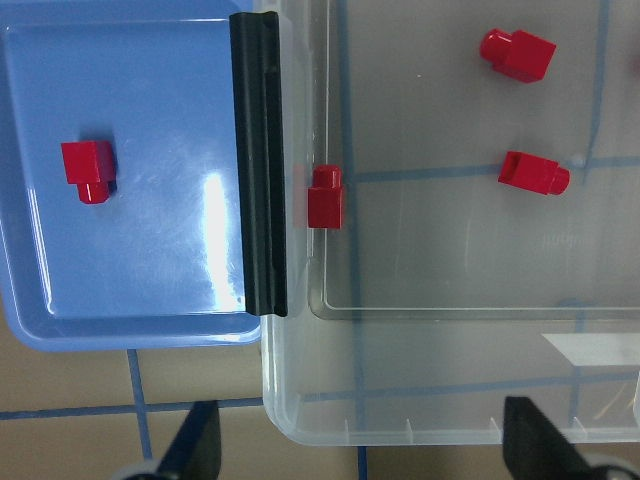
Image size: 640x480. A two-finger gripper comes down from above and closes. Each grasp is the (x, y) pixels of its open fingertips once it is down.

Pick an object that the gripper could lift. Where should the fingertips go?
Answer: [[62, 174], [127, 166]]

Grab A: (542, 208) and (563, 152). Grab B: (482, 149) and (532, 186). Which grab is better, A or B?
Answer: A

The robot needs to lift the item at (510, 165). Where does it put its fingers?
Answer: [[520, 199], [538, 146]]

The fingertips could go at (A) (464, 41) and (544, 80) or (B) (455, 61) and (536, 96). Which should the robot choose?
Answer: A

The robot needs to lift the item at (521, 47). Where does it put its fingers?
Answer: [[495, 84], [520, 26]]

